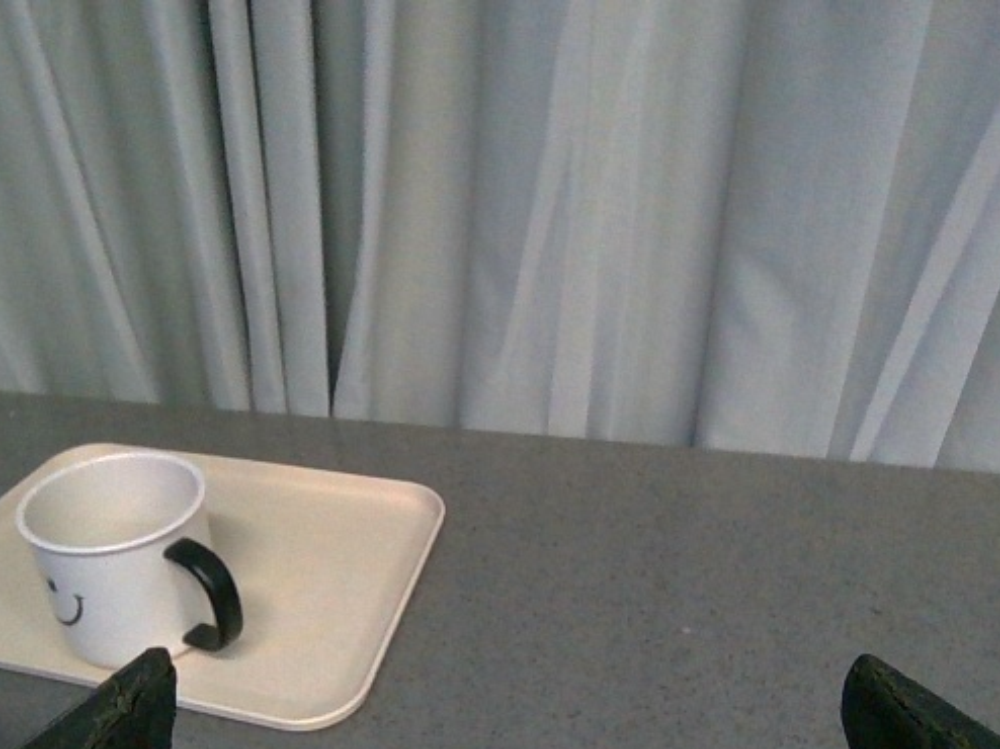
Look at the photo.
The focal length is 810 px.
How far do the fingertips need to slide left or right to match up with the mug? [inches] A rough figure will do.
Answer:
8 inches left
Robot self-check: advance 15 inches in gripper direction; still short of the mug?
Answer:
no
